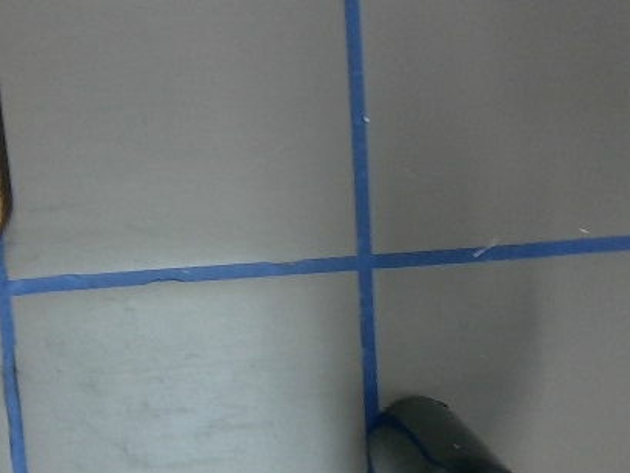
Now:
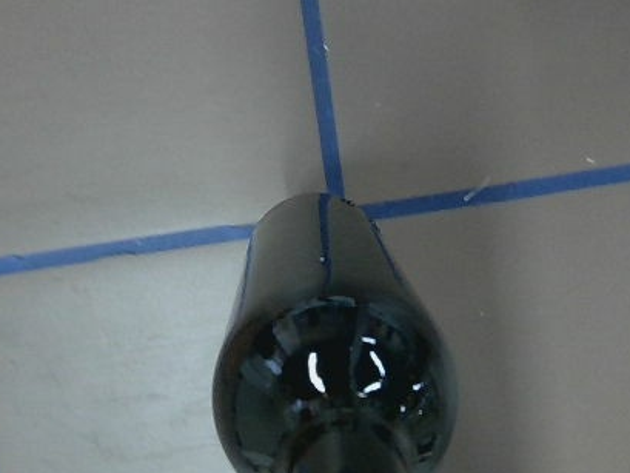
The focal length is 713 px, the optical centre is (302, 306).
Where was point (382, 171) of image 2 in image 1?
[405, 226]
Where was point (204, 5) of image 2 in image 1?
[264, 74]
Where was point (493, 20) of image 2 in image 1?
[507, 108]
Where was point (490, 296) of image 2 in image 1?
[492, 343]
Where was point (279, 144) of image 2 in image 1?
[317, 195]
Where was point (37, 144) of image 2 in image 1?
[106, 178]
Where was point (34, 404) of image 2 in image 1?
[73, 410]
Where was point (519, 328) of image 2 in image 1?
[516, 374]
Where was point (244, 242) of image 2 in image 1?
[278, 278]
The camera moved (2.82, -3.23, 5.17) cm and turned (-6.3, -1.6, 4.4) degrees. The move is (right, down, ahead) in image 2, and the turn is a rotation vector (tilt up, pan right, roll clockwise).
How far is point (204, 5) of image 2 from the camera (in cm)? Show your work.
Same point in image 1: (264, 74)
Lens distortion: small
Without the rotation = (264, 74) rotated by (6.3, 1.6, -4.4) degrees = (261, -13)
Parallax in x = 261 - 204 = 57 px
Pixels from centre = 261 - 302 = -41 px
Depth = (focal length * move right - pixels from centre * move ahead) / parallax = (713 * 2.82 - (-41) * 5.17) / 57 = (2010.66 - (-211.97)) / 57 = 2222.63 / 57 = 39.0 cm
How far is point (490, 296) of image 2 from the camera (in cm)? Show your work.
Same point in image 1: (492, 343)
Lens distortion: small
Without the rotation = (492, 343) rotated by (6.3, 1.6, -4.4) degrees = (513, 249)
Parallax in y = 249 - 296 = -47 px
Pixels from centre = 249 - 306 = -57 px
Depth = (focal length * move down - pixels from centre * move ahead) / parallax = (713 * (-3.23) - (-57) * 5.17) / (-47) = (-2302.99 - (-294.69)) / (-47) = -2008.3 / (-47) = 42.7 cm
